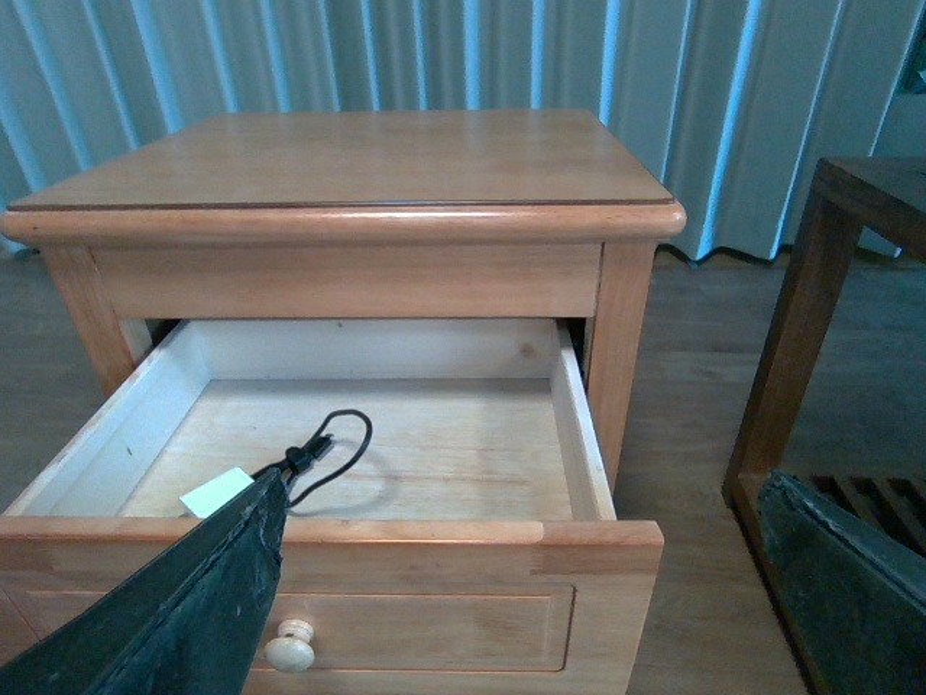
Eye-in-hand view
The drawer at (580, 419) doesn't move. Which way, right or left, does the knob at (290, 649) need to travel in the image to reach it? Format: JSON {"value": "right"}
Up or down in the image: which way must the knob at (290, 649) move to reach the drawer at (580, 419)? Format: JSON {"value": "up"}
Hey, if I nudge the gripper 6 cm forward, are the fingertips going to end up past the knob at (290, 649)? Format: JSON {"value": false}
